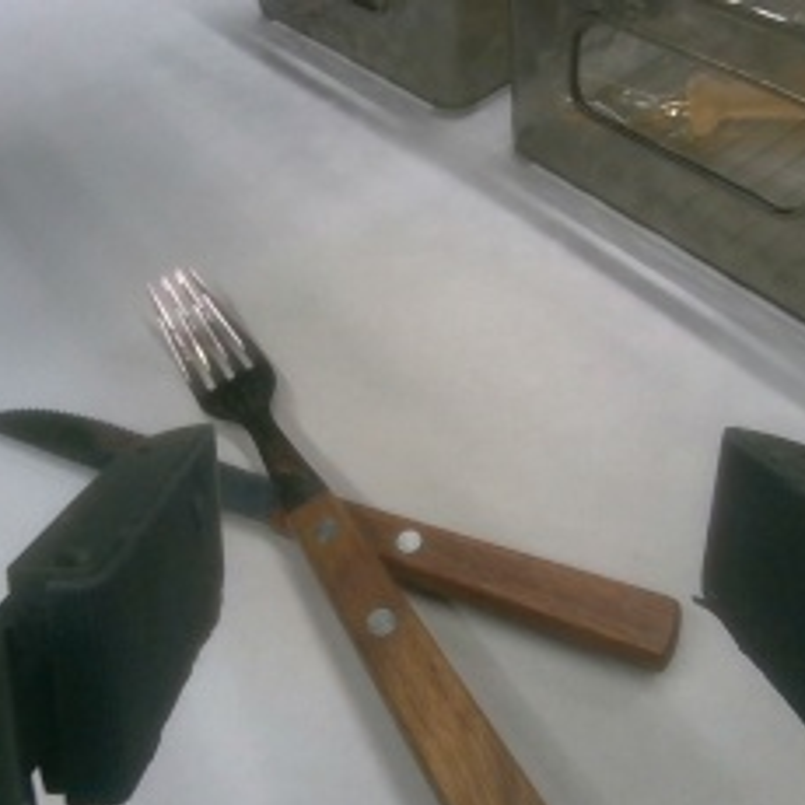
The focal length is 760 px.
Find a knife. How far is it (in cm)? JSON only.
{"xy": [600, 614], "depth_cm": 16.4}
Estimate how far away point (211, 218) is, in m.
0.28
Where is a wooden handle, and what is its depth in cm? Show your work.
Position in the image: (474, 775)
Endpoints: (385, 701), (446, 660)
Size in pixels = sqrt((446 - 385)^2 + (701 - 660)^2) = 73 px
Physical size ≈ 1.4 cm
Distance from the camera = focal length * physical size / size in pixels = 760 * 1.4 / 73 = 14.6 cm
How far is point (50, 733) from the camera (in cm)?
6.6
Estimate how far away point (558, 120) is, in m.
0.25
